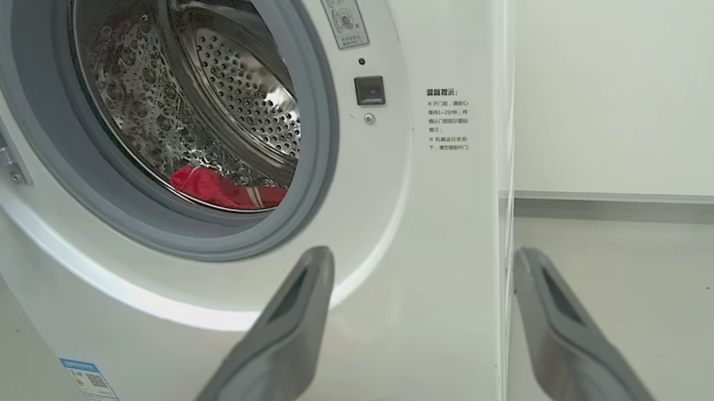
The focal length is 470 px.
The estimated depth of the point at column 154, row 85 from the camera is 70.9 centimeters.
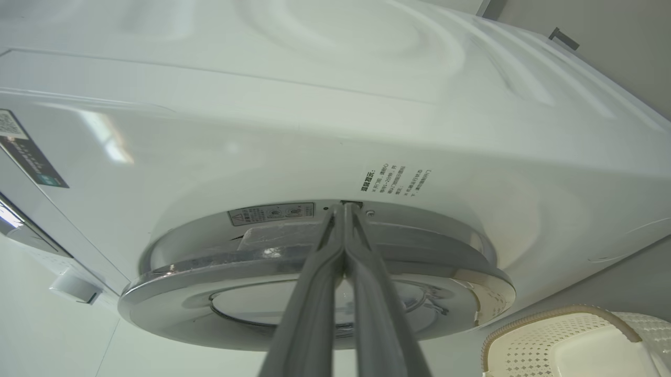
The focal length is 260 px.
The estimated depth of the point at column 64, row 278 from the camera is 31.1 centimeters.
